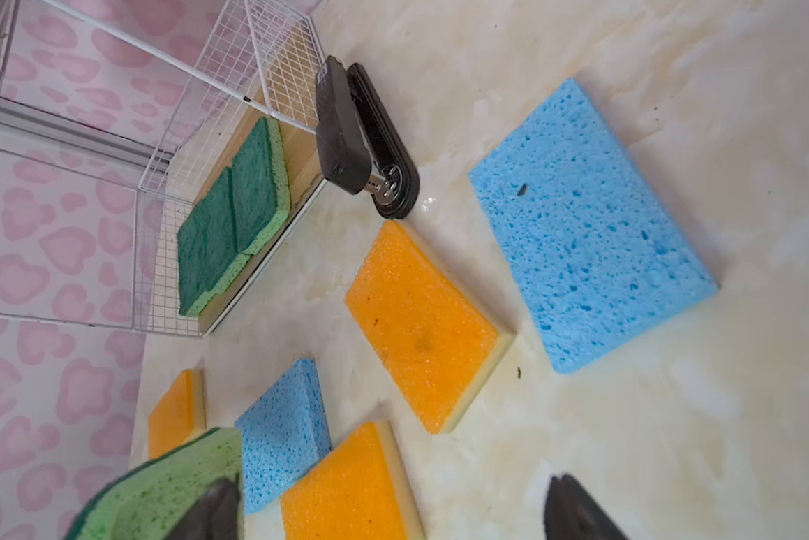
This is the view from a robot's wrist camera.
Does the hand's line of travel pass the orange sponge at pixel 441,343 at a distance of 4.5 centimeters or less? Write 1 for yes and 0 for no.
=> 0
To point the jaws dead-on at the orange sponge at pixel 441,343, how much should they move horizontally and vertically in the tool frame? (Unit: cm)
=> Go 3.3 centimeters right and 8.3 centimeters down.
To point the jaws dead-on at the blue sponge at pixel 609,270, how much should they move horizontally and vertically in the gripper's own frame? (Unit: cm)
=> It's 10.2 centimeters right and 2.1 centimeters down in the gripper's frame.
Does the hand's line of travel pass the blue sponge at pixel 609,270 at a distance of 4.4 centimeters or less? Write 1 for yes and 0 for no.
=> 0
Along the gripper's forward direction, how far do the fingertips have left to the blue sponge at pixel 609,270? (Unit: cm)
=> Still 12.0 centimeters.
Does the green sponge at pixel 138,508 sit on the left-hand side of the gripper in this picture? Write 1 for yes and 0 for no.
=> 1
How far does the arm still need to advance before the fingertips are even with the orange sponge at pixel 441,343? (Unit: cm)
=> Roughly 15.0 centimeters ahead of the tips.
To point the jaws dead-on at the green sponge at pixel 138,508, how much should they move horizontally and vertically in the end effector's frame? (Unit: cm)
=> Go 12.1 centimeters left and 12.9 centimeters down.
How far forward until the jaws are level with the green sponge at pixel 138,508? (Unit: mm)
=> About 90 millimeters, forward only.
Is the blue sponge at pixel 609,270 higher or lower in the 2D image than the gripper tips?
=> In the 2D image, the blue sponge at pixel 609,270 appears higher than the gripper tips.
